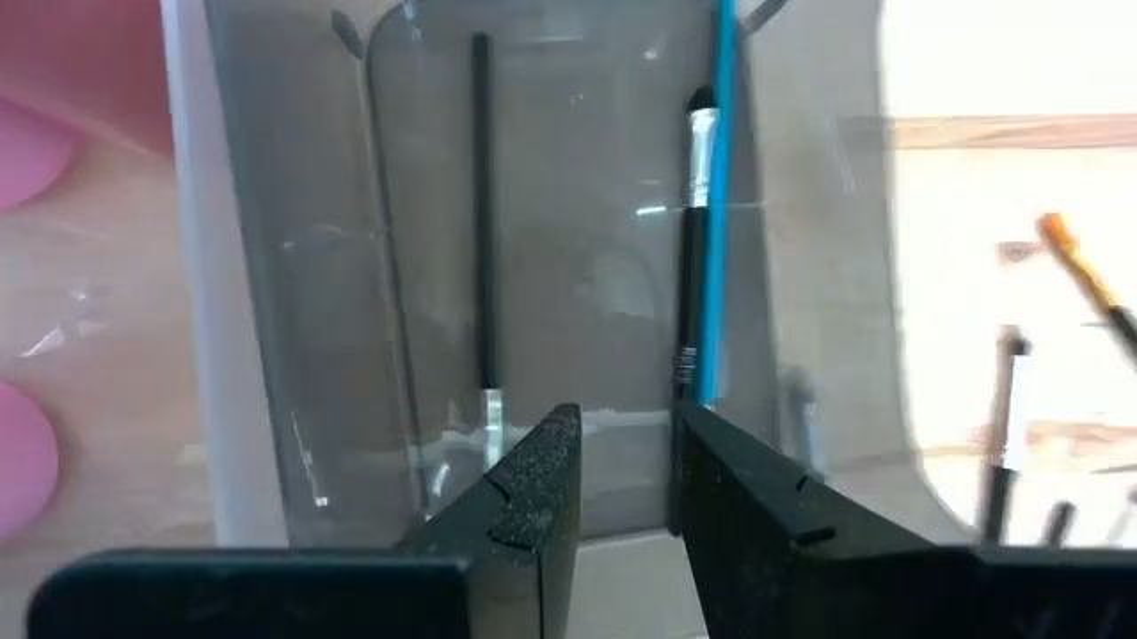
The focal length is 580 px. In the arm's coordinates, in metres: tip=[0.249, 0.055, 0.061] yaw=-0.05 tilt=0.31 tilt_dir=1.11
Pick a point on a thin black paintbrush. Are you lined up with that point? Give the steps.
Thin black paintbrush: pixel (700, 107)
Where the gripper would land: (575, 366)
Error right in the picture ≈ 0.039 m
Error up in the picture ≈ 0.082 m
Picture right, in the arm's axes = (cos(yaw), sin(yaw)) = (cos(-0.05), sin(-0.05)) = (0.999, -0.050)
Picture up, in the arm's axes = (-sin(yaw), cos(yaw)) = (0.050, 0.999)
Move = error right × picture right + error up × picture up = 0.039 × (0.999, -0.050) + 0.082 × (0.050, 0.999) = (0.043, 0.080) m
Goal = tip + move = (0.249, 0.055) + (0.043, 0.080) = (0.292, 0.135) m
Length of the move = √(0.043² + 0.080²) = 0.091 m
Lined up (within 0.02 m)? 0.091 ≥ 0.02, so no
